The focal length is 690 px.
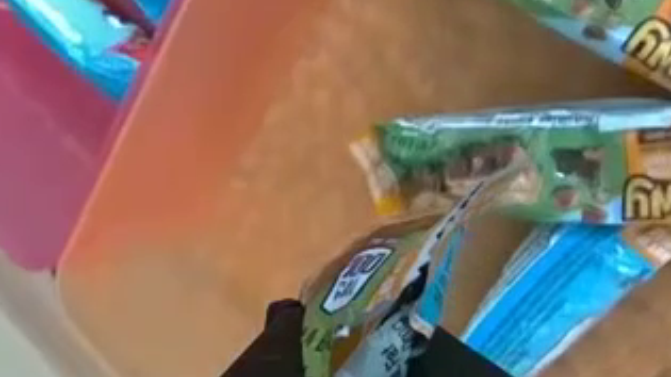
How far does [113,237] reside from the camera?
0.25m

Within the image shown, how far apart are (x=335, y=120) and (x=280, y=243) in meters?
0.06

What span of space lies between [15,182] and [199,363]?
111 mm

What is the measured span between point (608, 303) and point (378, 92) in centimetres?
10.4

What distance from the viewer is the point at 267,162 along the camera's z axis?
277mm

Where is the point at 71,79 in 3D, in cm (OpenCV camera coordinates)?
(-12.4, -5.1, 32.1)

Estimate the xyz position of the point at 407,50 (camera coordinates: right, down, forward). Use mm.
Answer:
(24, -47, 244)

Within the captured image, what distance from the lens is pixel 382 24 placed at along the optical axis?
247mm

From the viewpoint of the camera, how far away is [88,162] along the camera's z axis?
0.32 meters

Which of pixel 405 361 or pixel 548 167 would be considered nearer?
pixel 405 361

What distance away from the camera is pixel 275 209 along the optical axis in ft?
0.91

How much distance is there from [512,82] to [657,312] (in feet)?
0.28

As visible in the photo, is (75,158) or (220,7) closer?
(220,7)

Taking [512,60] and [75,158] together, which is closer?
[512,60]

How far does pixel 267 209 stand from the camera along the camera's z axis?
0.28 m

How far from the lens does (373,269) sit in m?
0.09

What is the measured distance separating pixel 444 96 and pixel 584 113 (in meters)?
0.05

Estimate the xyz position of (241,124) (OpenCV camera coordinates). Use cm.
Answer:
(-3.6, -2.4, 26.4)

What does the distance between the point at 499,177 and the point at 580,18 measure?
48 mm

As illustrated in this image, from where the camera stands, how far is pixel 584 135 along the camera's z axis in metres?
0.20

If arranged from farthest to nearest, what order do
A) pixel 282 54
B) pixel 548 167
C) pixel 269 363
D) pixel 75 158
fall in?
1. pixel 75 158
2. pixel 282 54
3. pixel 548 167
4. pixel 269 363

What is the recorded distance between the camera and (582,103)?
205 millimetres

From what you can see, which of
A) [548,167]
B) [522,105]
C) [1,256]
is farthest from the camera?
[1,256]
